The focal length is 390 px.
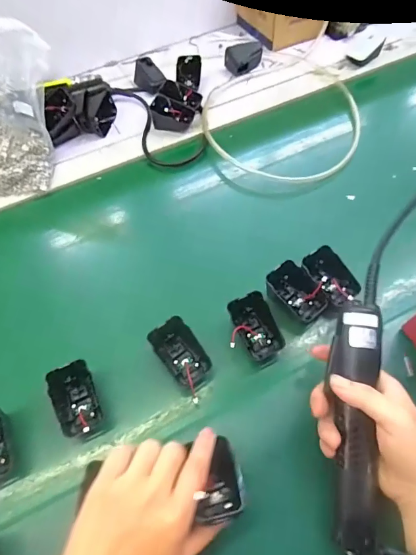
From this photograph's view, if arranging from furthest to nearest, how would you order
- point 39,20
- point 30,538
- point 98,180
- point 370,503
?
point 39,20 → point 98,180 → point 30,538 → point 370,503

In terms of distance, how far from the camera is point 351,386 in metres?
0.317

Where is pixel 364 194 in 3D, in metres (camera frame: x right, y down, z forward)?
(0.221, -0.118, 0.555)

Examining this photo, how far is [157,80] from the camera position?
27.28 inches

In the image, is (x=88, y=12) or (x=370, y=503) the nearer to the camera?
(x=370, y=503)

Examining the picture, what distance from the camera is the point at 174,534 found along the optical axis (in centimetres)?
27.9

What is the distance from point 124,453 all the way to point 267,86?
0.636 metres

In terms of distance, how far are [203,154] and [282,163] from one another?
12.3 centimetres

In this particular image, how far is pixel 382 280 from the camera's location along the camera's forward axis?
0.664 meters

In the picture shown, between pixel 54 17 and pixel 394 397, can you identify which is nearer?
pixel 394 397

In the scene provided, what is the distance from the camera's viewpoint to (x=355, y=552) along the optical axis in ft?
1.055

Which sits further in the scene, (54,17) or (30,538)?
(54,17)

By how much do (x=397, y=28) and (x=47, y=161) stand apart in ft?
2.165

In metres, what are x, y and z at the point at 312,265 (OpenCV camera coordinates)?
(0.122, -0.013, 0.458)

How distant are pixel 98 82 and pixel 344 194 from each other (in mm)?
456

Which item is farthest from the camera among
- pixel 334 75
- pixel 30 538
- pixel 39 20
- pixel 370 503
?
pixel 39 20

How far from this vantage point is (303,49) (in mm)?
735

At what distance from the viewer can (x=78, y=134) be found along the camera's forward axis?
2.089ft

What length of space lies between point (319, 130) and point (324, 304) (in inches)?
12.99

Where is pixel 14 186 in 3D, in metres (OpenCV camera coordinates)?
(-0.284, -0.133, 0.574)

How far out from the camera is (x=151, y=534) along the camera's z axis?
0.893ft

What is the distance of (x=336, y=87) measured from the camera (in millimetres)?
671

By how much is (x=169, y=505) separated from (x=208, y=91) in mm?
627
